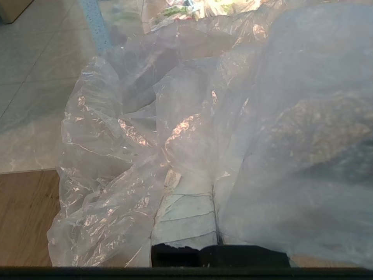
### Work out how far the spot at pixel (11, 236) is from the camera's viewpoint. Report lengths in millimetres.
About 777 mm from the camera.

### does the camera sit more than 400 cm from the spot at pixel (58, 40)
no

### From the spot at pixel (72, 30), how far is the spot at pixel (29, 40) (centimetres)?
Approximately 30 cm.

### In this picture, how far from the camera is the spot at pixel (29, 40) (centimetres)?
That's 171 cm.

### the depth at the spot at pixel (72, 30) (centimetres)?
The camera is 176 cm from the spot at pixel (72, 30).

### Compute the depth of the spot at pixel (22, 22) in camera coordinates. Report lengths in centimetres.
192 cm from the camera.

